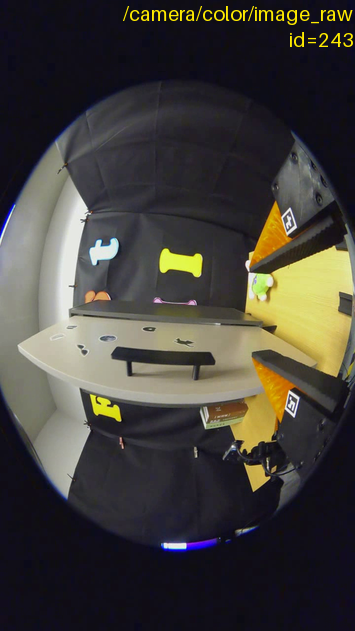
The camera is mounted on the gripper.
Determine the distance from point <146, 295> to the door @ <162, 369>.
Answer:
78.9 cm.
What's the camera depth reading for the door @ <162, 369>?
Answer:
20.9 cm.
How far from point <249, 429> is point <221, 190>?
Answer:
136.4 cm.
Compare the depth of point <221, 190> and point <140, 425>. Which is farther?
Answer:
Point <140, 425>.
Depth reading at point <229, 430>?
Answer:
103.5 cm.
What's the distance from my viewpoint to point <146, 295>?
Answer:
94.3 cm.
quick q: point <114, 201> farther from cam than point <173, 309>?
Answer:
Yes.
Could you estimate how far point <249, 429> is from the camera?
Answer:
66.4 cm.
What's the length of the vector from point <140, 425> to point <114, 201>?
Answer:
161.9 cm.
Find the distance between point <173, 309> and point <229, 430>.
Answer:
120.5 cm.
